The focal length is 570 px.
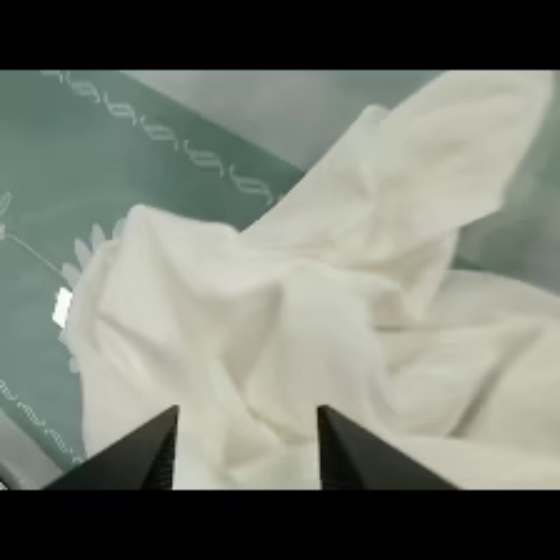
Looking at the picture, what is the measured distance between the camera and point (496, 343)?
9.86 inches

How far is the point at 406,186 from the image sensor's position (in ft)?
0.84

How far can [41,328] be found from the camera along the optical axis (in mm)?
413

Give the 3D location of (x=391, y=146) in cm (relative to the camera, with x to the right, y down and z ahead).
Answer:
(6.6, -7.3, 25.4)

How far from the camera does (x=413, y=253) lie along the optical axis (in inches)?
10.24

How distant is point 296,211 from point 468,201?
79 millimetres

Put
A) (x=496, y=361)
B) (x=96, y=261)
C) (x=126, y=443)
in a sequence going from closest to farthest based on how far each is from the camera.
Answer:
(x=126, y=443), (x=496, y=361), (x=96, y=261)

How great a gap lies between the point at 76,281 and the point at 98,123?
10.3 cm

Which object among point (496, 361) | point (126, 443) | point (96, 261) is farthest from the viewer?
point (96, 261)

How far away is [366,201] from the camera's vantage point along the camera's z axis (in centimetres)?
26.2

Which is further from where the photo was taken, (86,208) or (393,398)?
(86,208)

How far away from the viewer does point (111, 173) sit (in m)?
0.35

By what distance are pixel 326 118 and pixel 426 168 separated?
54 mm

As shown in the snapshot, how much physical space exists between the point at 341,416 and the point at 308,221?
118mm

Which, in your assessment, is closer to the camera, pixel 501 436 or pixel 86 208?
pixel 501 436

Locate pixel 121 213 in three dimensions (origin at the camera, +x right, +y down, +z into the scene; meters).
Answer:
(-0.075, -0.060, 0.353)

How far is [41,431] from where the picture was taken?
0.43m

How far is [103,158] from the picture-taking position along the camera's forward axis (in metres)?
0.35

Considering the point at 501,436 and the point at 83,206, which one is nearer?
the point at 501,436

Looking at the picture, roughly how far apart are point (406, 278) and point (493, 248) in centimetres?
3.9

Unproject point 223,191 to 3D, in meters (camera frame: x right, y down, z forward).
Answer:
(-0.010, -0.065, 0.309)

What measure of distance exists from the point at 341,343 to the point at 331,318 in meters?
0.01

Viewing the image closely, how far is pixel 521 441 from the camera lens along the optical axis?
25.0 centimetres
